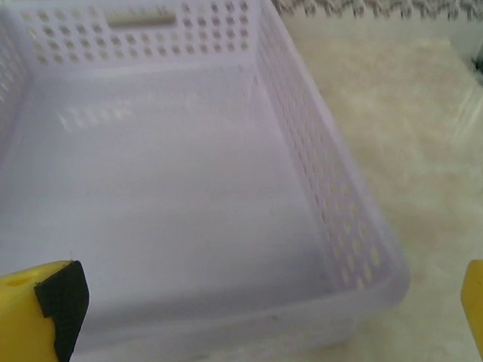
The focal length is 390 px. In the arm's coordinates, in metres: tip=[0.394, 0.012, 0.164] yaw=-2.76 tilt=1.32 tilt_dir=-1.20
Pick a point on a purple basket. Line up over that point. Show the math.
Purple basket: pixel (156, 190)
Going straight down, the gripper lands: below the image
Error right in the image ≈ -0.087 m
Error up in the image ≈ 0.152 m
Image right, in the arm's axes = (cos(yaw), sin(yaw)) = (cos(-2.76), sin(-2.76)) = (-0.928, -0.372)
Image up, in the arm's axes = (-sin(yaw), cos(yaw)) = (0.372, -0.928)
Move = error right × image right + error up × image up = -0.087 × (-0.928, -0.372) + 0.152 × (0.372, -0.928) = (0.137, -0.109) m
Target = tip + move = (0.394, 0.012) + (0.137, -0.109) = (0.531, -0.097) m
Length of the move = √(0.137² + (-0.109)²) = 0.175 m
Lined up before the move (within 0.02 m)? 0.175 ≥ 0.02, so no
